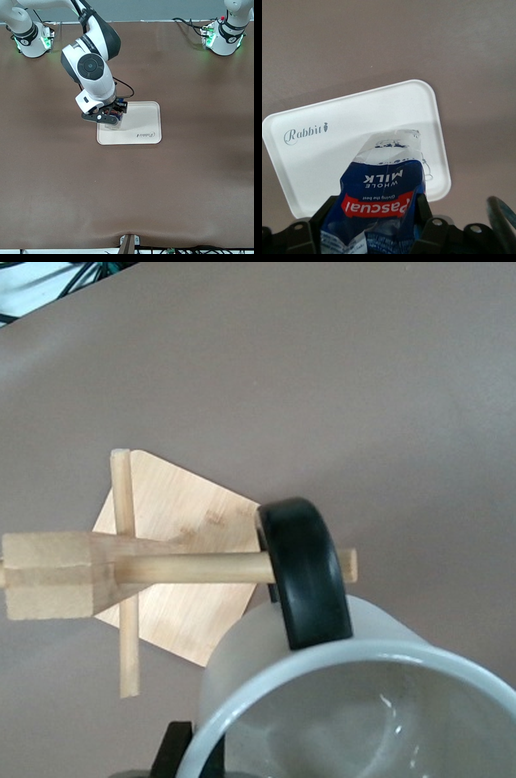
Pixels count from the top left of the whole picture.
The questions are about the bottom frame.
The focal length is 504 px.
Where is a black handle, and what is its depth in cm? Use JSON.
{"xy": [306, 573], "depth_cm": 12.0}
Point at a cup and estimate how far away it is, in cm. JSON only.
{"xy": [376, 755], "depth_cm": 18.9}
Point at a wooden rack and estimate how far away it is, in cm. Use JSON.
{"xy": [116, 573], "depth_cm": 17.0}
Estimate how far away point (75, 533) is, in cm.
14.9
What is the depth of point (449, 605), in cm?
48.4
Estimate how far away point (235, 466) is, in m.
0.48
